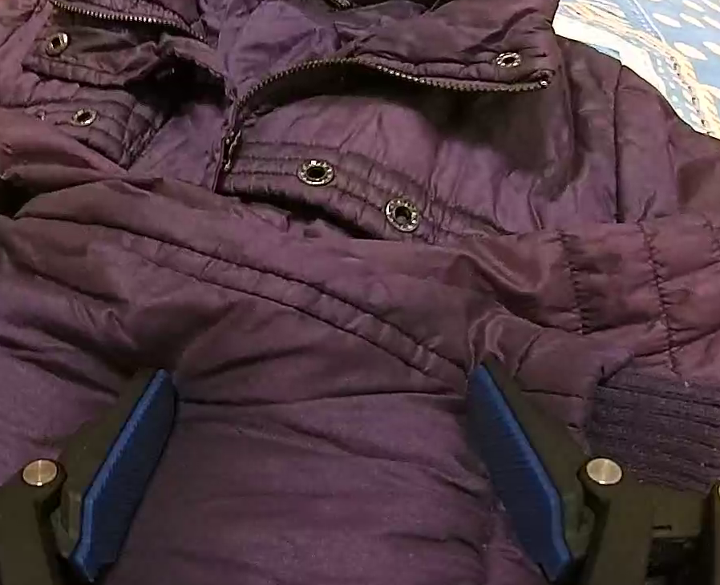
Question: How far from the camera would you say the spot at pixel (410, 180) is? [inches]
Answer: 6.0 inches.

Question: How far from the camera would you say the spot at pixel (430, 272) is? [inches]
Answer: 5.1 inches.

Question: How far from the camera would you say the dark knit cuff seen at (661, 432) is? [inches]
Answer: 4.0 inches.

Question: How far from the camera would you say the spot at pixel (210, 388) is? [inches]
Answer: 4.4 inches.

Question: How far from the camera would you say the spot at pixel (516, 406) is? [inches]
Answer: 3.7 inches.

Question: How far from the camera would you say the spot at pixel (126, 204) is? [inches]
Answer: 5.0 inches.

